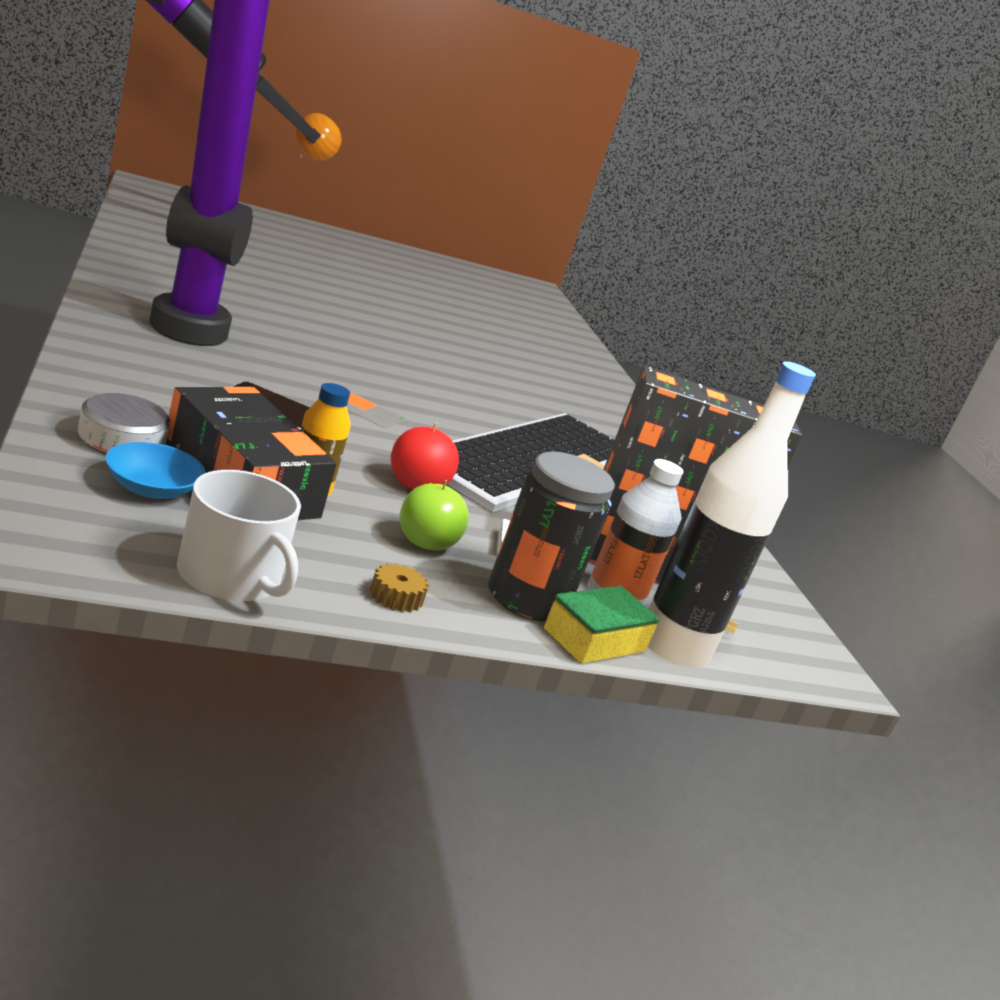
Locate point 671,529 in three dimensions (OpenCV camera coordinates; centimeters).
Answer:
(17.0, 2.9, 110.7)

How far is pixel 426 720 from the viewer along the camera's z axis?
6.753 ft

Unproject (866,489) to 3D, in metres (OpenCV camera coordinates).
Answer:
(1.351, -0.039, 4.116)

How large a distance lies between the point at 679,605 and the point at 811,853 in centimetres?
121.6

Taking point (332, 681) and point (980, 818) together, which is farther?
point (980, 818)

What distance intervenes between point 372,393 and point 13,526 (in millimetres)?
599

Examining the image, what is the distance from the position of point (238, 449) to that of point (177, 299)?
448 millimetres

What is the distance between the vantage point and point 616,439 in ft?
3.967

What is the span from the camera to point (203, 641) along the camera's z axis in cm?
91.8

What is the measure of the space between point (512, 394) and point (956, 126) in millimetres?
3482

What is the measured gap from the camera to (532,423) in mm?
1498

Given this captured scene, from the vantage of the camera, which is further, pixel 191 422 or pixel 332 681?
pixel 332 681

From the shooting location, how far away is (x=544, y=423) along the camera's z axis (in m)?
1.514

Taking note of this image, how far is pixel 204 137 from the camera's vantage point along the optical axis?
51.40 inches

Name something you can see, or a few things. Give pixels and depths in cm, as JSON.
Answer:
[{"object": "bottle", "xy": [727, 530], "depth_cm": 101.9}, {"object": "box", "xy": [250, 441], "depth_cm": 107.2}]

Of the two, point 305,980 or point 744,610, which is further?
point 305,980

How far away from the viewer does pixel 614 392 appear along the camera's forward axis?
179.3 cm

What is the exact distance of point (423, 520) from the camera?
109.0 centimetres
